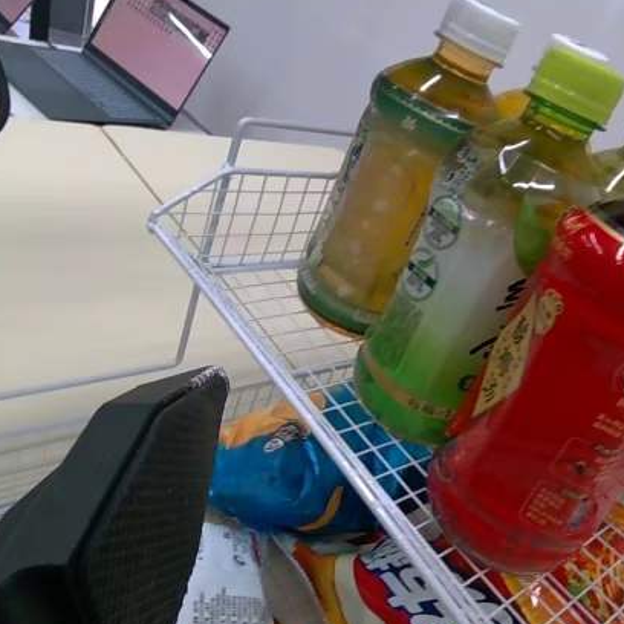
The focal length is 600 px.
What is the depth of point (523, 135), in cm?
21.9
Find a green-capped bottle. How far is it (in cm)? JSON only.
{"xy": [517, 173], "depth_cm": 21.7}
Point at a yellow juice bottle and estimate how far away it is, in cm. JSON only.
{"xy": [430, 101], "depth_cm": 25.7}
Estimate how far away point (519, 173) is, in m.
0.217
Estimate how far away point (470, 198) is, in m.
0.225
